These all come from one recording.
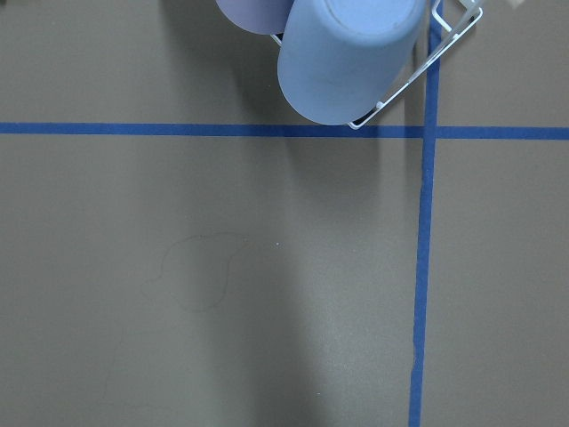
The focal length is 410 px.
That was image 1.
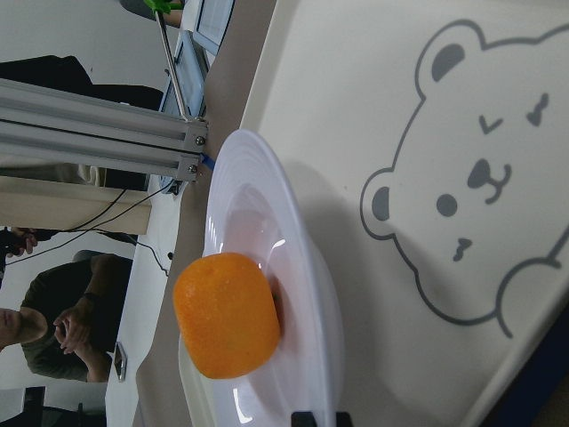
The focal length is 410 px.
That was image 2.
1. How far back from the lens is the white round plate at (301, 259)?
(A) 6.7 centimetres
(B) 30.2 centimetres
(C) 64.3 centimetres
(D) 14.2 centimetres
D
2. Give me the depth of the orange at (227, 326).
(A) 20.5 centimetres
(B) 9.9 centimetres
A
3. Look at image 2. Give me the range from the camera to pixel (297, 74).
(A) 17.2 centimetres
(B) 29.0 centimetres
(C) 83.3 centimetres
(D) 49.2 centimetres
B
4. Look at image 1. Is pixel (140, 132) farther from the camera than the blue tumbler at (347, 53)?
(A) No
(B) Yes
B
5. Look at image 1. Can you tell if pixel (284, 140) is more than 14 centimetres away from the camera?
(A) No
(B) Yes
B
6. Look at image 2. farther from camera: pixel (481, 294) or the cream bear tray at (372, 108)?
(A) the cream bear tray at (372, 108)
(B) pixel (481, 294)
A
